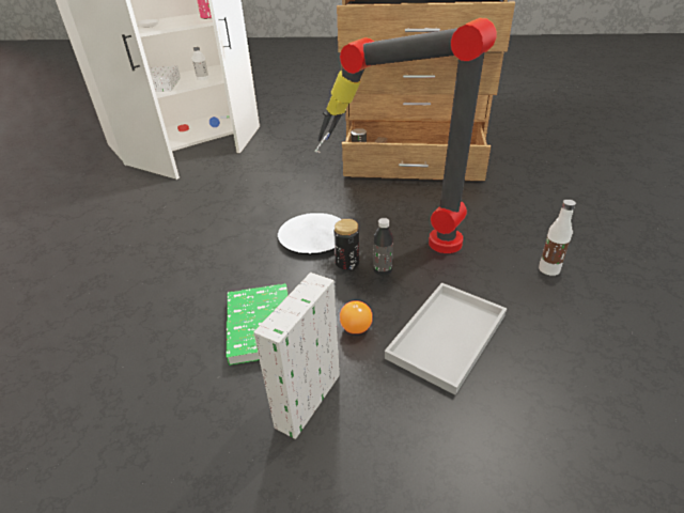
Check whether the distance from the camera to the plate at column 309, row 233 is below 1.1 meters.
No.
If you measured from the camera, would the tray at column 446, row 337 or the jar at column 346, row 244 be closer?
The tray.
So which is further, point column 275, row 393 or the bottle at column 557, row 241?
The bottle at column 557, row 241.
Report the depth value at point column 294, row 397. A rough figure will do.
Approximately 0.9 meters.
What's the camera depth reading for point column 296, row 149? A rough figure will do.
Approximately 2.2 meters.
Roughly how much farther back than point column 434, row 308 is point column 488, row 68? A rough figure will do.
Approximately 0.4 meters.
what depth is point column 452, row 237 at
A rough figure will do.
Approximately 1.4 meters.
